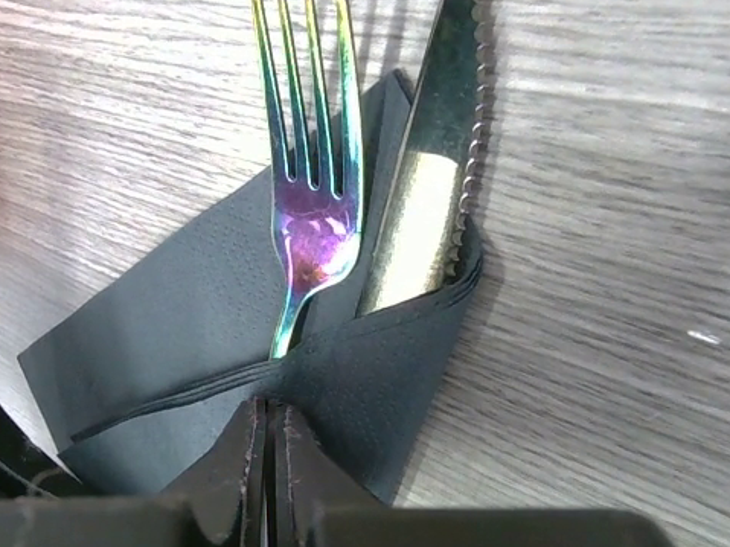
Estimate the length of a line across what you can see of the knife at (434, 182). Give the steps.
True size ≈ 4.9 cm
Endpoints: (403, 301), (476, 24)
Size in the image = √((476 − 403)² + (301 − 24)²) = 286 px
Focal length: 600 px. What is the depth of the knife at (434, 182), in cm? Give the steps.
Depth = focal length × true size ÷ size in the image = 600 × 4.9 ÷ 286 = 10.3 cm
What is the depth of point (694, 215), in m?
0.090
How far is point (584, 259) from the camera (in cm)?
10.1
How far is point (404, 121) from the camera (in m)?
0.109
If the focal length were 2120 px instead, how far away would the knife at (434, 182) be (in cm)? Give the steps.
Depth = focal length × true size ÷ size in the image = 2120 × 4.9 ÷ 286 = 36.3 cm
